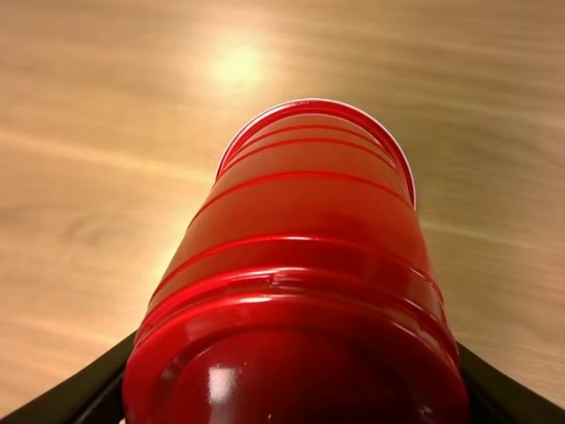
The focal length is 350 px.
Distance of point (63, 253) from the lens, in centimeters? 30.7 cm
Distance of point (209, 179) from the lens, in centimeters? 30.2 cm
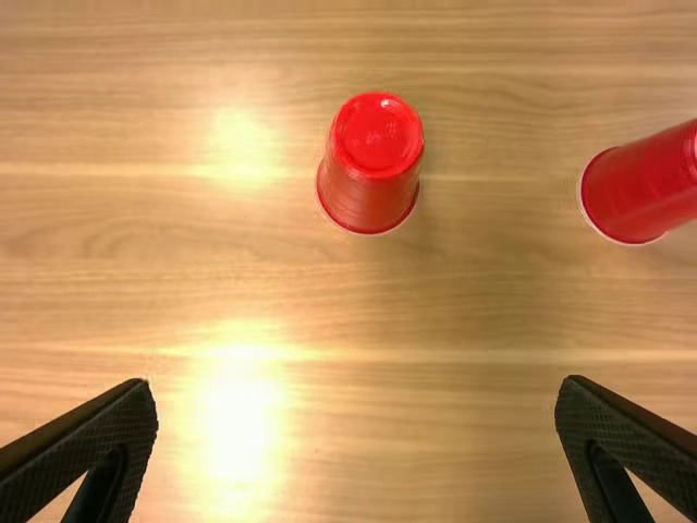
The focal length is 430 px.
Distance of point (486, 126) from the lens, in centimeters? 40.2 cm
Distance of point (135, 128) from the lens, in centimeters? 39.3 cm
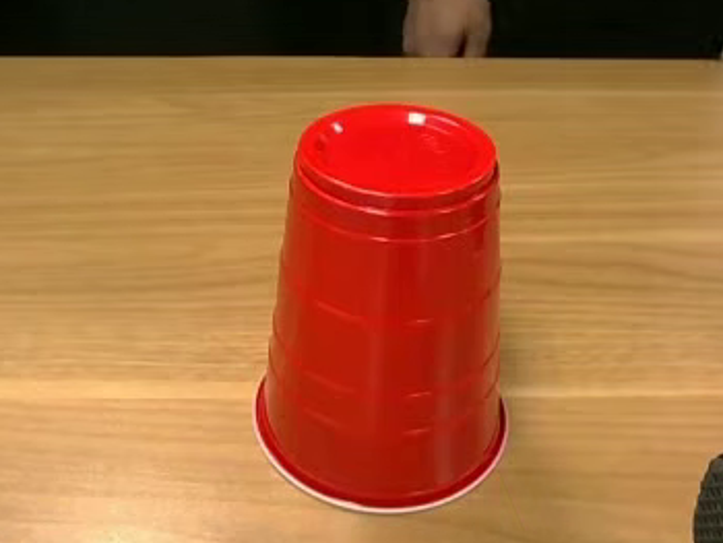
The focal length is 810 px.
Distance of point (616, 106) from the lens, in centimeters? 54.8 cm
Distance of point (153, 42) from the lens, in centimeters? 63.0 cm
